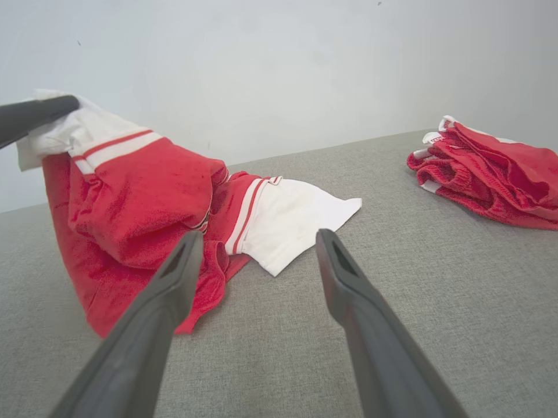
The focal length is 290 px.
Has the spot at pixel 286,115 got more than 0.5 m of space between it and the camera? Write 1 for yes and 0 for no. 1
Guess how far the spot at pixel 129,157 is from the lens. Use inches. Estimated at 8.1 in.
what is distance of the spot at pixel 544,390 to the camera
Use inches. Somewhere near 5.9 in.
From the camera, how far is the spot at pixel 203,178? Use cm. The depth is 23.2 cm.
